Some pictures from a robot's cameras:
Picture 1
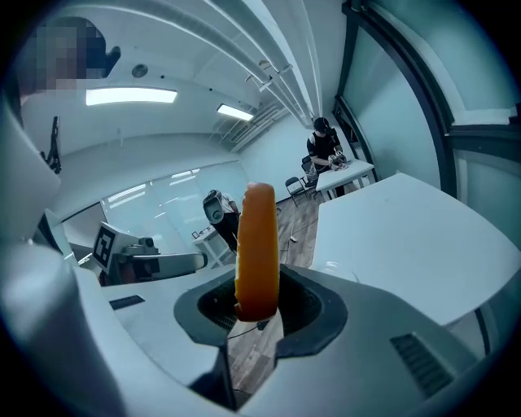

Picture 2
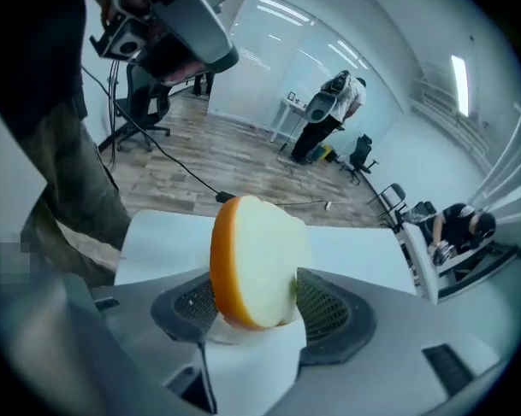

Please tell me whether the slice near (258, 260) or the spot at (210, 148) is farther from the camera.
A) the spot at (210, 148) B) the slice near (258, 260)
A)
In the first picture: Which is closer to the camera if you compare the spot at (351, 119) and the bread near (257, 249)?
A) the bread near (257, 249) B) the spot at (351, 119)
A)
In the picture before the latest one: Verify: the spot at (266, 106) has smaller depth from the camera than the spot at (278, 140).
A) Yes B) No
A)
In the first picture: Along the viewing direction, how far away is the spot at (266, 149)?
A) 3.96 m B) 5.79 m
A)
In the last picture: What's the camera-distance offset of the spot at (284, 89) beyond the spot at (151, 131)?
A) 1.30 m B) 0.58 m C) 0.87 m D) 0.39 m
B)
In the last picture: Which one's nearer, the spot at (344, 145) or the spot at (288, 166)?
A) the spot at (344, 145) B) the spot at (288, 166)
B)
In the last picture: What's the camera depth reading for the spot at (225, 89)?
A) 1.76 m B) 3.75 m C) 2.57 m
A)
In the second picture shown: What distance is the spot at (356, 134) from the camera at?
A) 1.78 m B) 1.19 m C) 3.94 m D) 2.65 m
D)
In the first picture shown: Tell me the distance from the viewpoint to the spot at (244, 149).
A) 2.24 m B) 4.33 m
B)
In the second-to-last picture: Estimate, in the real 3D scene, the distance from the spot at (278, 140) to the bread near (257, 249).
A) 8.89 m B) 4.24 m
B)
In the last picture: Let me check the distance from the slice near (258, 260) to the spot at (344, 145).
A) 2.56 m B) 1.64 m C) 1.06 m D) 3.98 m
D)
